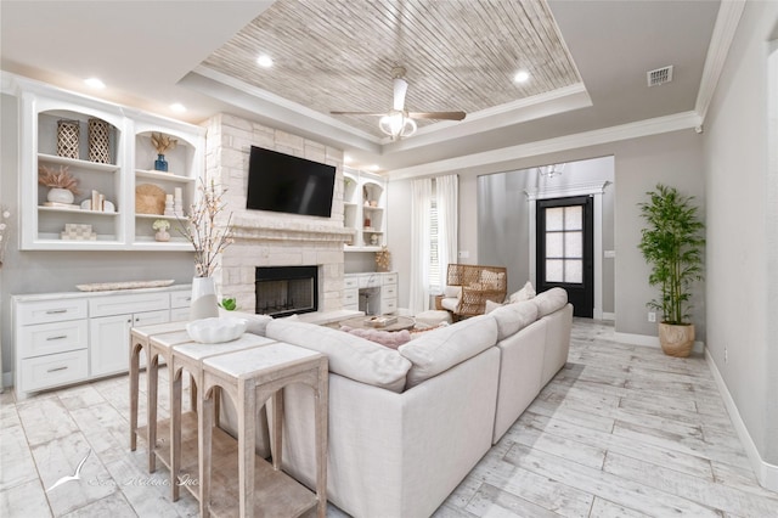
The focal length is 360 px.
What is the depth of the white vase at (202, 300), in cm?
201.0
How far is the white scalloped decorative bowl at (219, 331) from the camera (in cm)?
168.8
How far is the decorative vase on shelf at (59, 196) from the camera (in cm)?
328.5
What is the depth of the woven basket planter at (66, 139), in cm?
336.1
